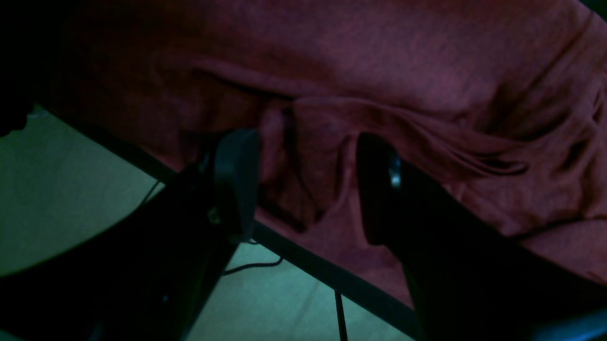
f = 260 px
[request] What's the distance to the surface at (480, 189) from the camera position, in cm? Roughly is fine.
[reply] approx. 16cm
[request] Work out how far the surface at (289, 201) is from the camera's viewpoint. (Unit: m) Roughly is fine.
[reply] approx. 0.16m
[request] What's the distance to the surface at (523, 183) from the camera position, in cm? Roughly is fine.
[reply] approx. 16cm
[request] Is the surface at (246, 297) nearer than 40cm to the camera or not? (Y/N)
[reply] N
